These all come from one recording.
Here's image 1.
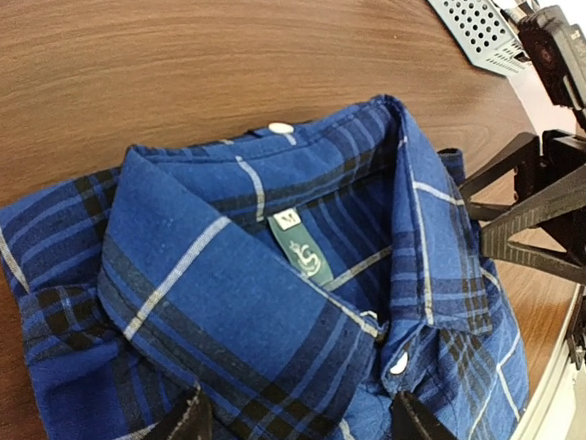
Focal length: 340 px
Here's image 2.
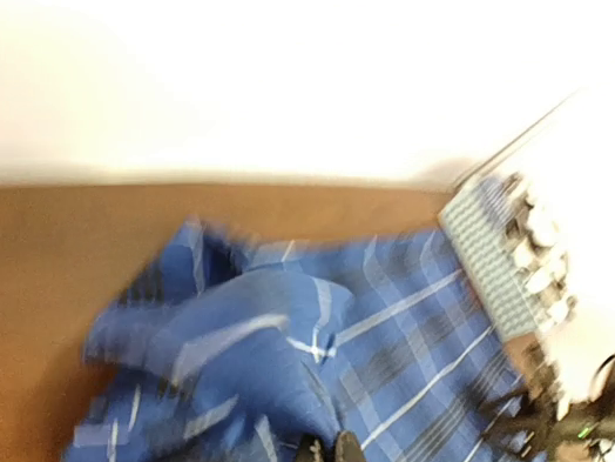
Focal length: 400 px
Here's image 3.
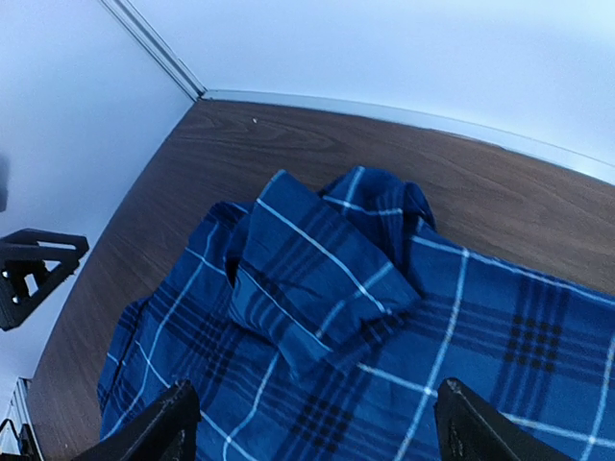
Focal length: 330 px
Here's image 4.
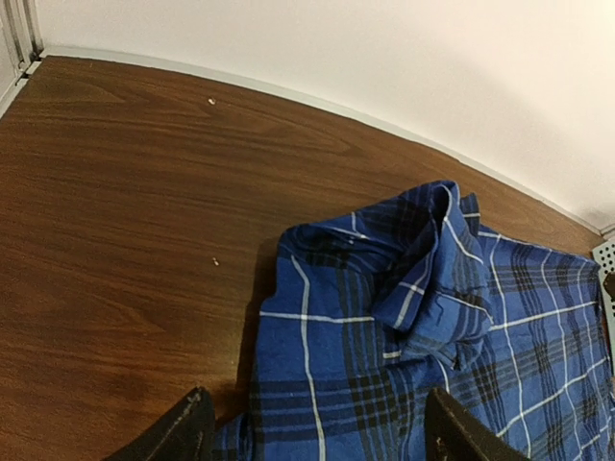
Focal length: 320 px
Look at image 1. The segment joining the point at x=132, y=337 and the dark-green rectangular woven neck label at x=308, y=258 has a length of 3.1 inches.
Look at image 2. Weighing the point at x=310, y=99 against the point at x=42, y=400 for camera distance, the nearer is the point at x=42, y=400.
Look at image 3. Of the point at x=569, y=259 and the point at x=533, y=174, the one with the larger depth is the point at x=533, y=174.
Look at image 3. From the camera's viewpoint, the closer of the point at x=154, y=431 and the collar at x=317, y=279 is the point at x=154, y=431.
